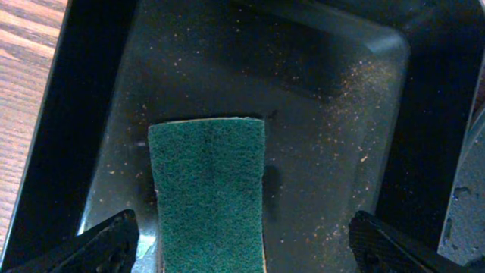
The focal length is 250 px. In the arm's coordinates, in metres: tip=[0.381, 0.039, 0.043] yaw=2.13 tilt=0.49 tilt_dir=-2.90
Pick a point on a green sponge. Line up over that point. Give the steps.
Green sponge: at (208, 189)
Where the gripper would land: (231, 201)
Error right in the image ≈ -0.012 m
Error up in the image ≈ 0.007 m
Image right, in the arm's axes = (cos(yaw), sin(yaw)) = (cos(2.13), sin(2.13)) = (-0.531, 0.848)
Image up, in the arm's axes = (-sin(yaw), cos(yaw)) = (-0.848, -0.531)
Move = error right * image right + error up * image up = -0.012 * (-0.531, 0.848) + 0.007 * (-0.848, -0.531) = (0.000, -0.014) m
New position = tip + move = (0.381, 0.039) + (0.000, -0.014) = (0.381, 0.025) m
Length of the move = sqrt(0.000^2 + (-0.014)^2) = 0.014 m
Lined up to begin with (within 0.02 m)? 0.014 < 0.02, so yes
